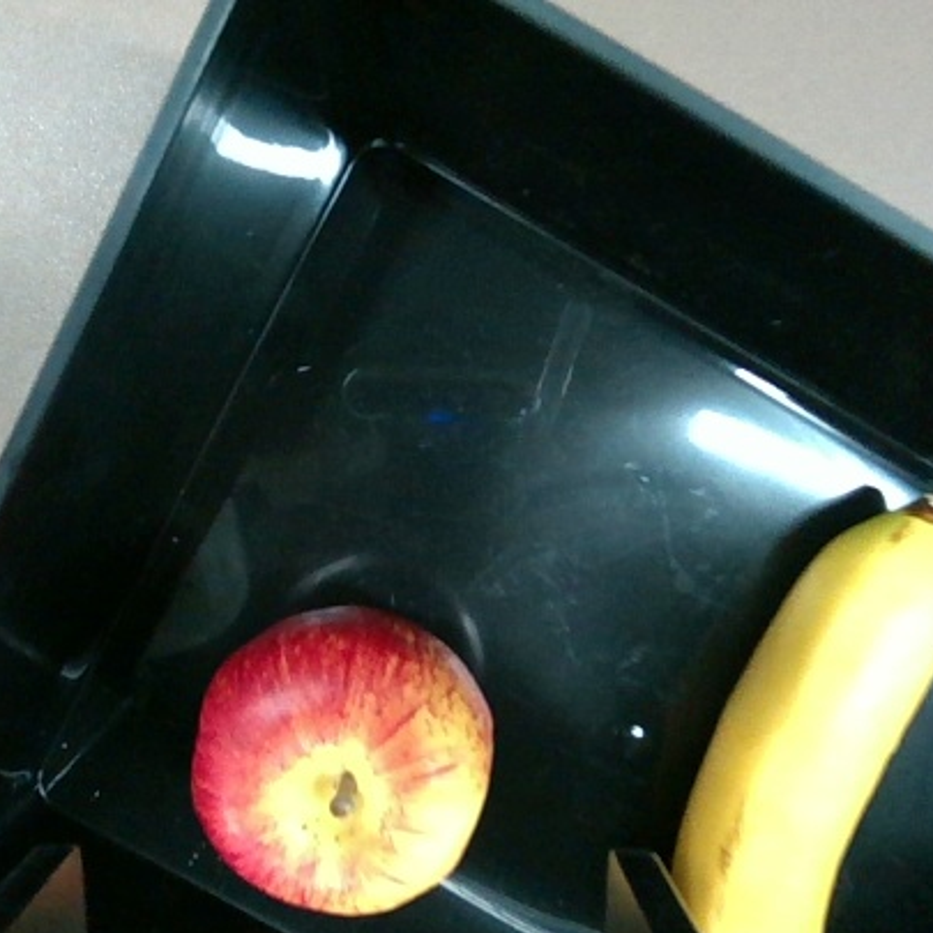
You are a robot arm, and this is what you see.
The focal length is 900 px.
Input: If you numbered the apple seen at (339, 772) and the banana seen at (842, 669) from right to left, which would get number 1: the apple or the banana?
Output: the banana
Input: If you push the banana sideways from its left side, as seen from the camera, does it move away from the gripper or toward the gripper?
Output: away from the gripper
